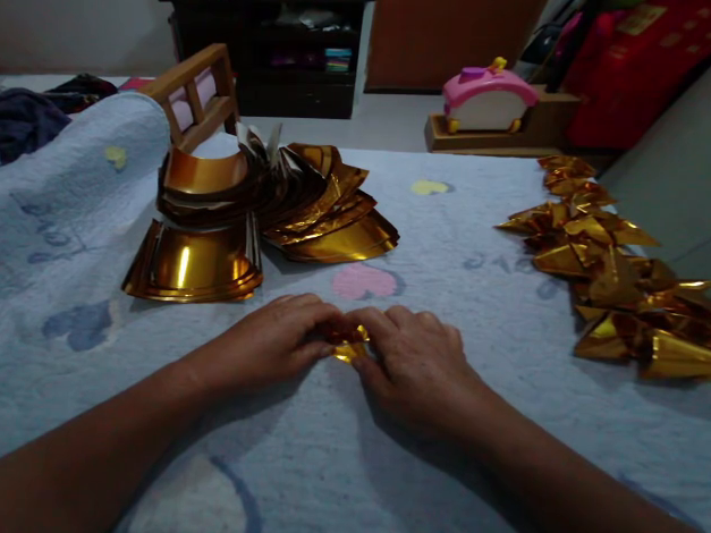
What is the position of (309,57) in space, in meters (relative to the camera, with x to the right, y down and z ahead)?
(-0.212, -1.333, 1.492)

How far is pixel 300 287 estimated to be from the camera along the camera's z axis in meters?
0.380

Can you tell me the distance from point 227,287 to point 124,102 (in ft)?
1.603

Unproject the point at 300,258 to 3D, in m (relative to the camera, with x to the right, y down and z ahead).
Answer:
(-0.064, -0.012, 0.397)

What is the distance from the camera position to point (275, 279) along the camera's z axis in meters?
0.384

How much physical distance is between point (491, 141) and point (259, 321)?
111.6 cm

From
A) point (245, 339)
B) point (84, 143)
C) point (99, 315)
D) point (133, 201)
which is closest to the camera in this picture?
point (245, 339)

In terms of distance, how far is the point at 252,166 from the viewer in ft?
1.244

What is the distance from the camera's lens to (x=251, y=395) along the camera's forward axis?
27.8 centimetres

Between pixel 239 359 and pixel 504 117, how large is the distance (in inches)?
45.13

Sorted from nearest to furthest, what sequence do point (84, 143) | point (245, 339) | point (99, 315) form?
point (245, 339) → point (99, 315) → point (84, 143)

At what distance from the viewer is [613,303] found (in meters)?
0.351

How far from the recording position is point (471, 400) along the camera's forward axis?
0.263 meters

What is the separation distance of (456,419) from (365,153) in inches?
20.39

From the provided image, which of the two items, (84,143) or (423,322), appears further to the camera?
(84,143)

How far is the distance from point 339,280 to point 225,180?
0.665 ft

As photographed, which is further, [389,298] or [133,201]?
[133,201]

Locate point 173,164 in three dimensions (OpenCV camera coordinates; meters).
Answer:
(-0.226, -0.167, 0.391)

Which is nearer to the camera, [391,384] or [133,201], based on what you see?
[391,384]

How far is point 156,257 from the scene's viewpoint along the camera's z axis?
0.334m

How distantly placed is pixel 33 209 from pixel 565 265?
23.87 inches

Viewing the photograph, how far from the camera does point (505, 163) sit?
584mm

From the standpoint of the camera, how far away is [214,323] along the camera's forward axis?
0.340 meters
